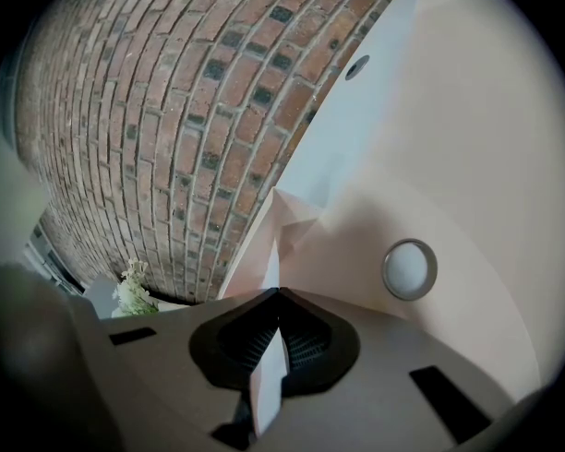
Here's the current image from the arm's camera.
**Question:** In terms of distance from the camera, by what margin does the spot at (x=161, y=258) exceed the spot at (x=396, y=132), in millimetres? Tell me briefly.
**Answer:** Approximately 395 mm.

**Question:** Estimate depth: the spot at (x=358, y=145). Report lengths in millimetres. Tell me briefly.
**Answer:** It's about 114 mm away.

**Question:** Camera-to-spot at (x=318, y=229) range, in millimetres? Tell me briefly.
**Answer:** The camera is 135 mm from the spot at (x=318, y=229).

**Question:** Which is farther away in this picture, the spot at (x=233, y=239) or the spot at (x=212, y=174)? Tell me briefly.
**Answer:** The spot at (x=233, y=239).

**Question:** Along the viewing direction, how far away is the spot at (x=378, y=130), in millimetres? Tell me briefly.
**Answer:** Its depth is about 94 mm.

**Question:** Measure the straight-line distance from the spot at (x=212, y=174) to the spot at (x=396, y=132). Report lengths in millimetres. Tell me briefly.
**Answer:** approx 356 mm

